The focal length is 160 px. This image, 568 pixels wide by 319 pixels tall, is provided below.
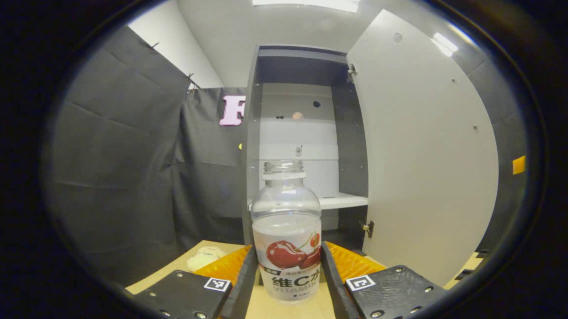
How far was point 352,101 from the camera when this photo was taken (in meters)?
0.540

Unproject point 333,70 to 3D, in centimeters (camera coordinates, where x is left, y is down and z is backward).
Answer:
(-21.9, -45.2, -58.3)

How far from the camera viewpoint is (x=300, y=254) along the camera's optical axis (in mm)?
104

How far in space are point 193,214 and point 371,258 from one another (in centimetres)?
114.5

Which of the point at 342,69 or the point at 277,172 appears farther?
the point at 342,69

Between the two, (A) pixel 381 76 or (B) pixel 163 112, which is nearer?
(A) pixel 381 76

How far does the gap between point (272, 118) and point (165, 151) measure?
2.925ft

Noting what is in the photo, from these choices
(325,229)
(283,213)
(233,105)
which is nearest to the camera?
(283,213)

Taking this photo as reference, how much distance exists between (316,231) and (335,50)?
2.397 ft

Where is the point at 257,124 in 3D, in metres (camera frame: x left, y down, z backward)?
(0.102, -0.156, -0.605)

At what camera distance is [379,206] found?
367 millimetres

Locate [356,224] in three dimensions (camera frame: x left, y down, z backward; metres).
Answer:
(-0.262, 0.264, -0.482)

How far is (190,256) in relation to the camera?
0.531m

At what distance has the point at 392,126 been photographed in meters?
0.327

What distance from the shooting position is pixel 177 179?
100.9 cm

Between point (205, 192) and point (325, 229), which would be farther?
point (205, 192)

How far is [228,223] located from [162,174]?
2.097ft

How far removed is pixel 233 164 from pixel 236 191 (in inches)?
9.12

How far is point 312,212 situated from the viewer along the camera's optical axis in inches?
4.68

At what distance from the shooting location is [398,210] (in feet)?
0.950

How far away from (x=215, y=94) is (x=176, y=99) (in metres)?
0.406

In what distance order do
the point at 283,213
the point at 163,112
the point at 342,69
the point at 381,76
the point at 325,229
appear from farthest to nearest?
the point at 163,112 > the point at 325,229 > the point at 342,69 > the point at 381,76 > the point at 283,213

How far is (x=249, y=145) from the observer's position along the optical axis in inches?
17.70
